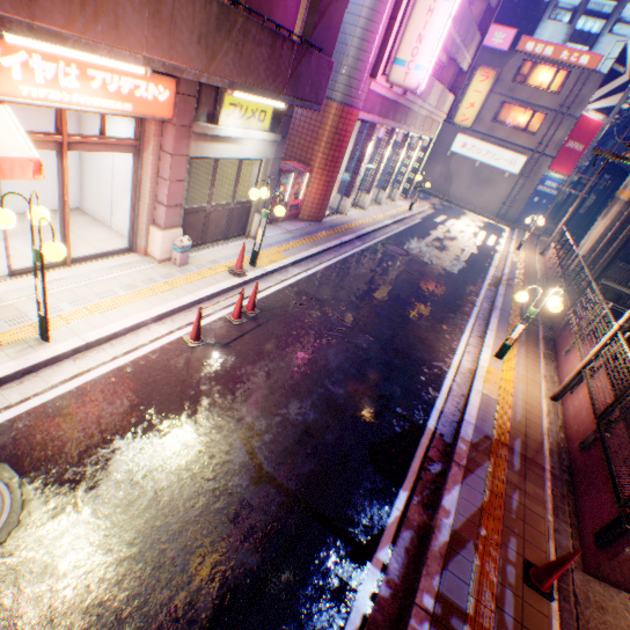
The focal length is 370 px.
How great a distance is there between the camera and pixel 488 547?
216 inches

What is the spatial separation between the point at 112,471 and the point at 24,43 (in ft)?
18.6

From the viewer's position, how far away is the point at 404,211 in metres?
24.7

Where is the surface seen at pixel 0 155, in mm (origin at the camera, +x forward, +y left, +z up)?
(4813, 4261, 2147)

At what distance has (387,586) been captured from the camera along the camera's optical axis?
473 centimetres

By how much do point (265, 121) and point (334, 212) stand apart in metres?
8.67

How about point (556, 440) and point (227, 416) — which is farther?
point (556, 440)

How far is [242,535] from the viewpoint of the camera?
15.2 ft

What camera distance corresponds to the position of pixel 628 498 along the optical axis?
5.37 m

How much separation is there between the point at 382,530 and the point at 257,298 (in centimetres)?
620

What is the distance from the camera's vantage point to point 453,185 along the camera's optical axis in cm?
3597

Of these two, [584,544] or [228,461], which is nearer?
[228,461]

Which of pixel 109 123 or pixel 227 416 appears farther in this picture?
pixel 109 123

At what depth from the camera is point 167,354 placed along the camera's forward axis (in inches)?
272

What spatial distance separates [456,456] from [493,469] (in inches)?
28.0

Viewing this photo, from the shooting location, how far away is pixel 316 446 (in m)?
6.27

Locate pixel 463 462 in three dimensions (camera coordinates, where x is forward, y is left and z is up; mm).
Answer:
(6814, -2665, -2681)

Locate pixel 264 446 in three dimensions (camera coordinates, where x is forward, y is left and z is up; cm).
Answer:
(591, 83, -213)

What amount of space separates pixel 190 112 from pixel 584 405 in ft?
35.1

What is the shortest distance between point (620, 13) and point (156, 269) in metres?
65.9

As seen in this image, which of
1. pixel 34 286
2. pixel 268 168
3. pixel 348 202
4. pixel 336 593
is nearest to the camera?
pixel 336 593

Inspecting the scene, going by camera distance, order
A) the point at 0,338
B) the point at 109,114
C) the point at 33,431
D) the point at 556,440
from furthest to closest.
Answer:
the point at 556,440
the point at 109,114
the point at 0,338
the point at 33,431

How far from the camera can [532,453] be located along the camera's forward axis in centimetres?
770
